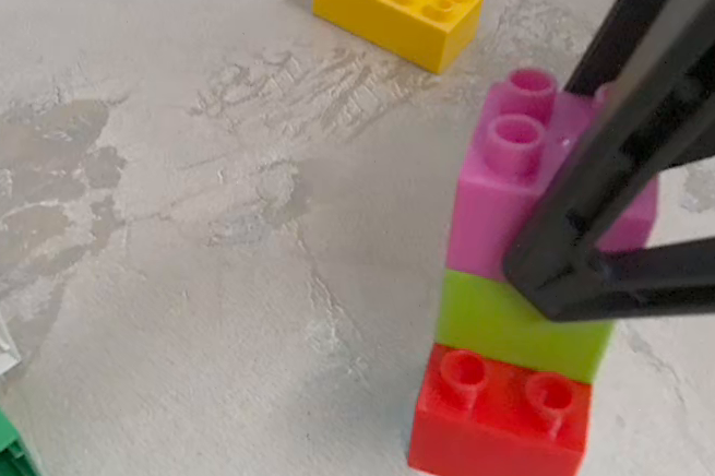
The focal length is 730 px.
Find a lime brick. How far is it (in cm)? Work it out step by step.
Position in the image: (489, 323)
Endpoints: (441, 305), (604, 352)
Size in the image = √((604 − 441)² + (352 − 305)²) = 170 px
Real size ≈ 3.3 cm
Depth = focal length × real size ÷ size in the image = 730 × 3.3 ÷ 170 = 14.2 cm
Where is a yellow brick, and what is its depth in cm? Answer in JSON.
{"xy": [388, 0], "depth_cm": 29.4}
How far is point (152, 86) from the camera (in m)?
0.281
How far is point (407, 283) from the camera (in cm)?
23.5
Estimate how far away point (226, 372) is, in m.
0.213
